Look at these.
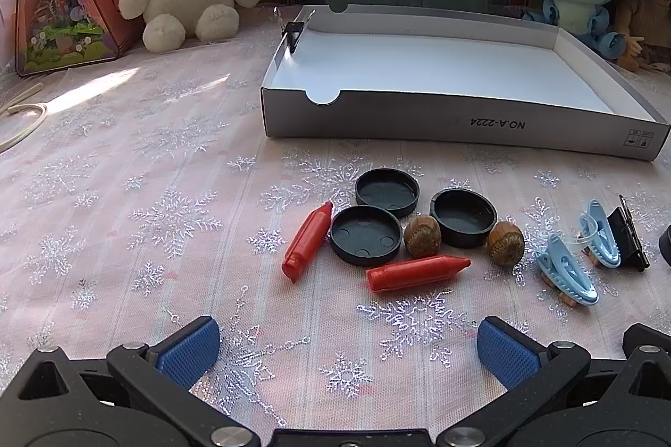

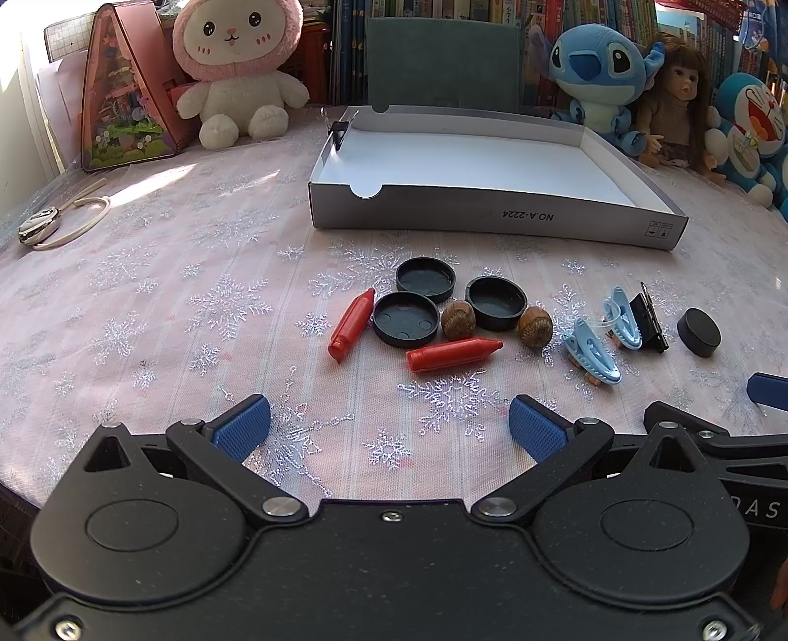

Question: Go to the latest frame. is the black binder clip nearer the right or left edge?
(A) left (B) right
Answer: B

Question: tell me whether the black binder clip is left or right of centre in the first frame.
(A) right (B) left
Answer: A

